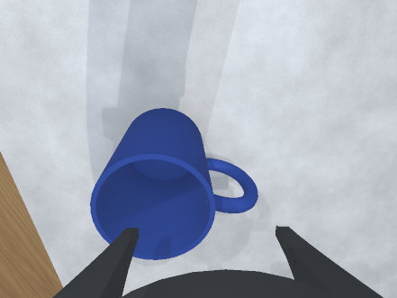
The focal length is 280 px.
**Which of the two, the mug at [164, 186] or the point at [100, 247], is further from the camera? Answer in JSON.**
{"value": "point at [100, 247]"}

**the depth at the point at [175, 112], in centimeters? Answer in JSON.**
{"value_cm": 23.2}

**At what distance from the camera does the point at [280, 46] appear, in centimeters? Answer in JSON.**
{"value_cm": 22.8}

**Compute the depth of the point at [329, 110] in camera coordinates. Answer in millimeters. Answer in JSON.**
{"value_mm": 249}

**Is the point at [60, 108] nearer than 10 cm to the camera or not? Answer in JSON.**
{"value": false}

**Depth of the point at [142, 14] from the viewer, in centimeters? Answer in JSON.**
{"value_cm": 21.4}

